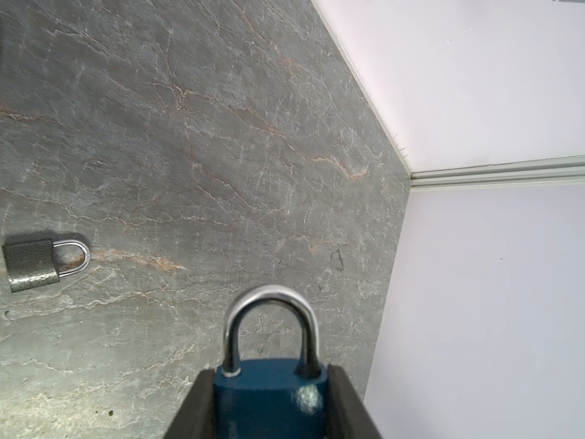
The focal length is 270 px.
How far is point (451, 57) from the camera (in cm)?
45.0
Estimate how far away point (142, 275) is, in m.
0.259
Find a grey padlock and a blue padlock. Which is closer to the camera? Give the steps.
Grey padlock: pixel (29, 257), depth ≈ 19.4 cm
Blue padlock: pixel (269, 393), depth ≈ 8.1 cm
Depths: 8.1 < 19.4
Answer: blue padlock
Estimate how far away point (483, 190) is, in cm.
63.3
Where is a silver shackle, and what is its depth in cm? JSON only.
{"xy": [266, 294], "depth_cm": 8.8}
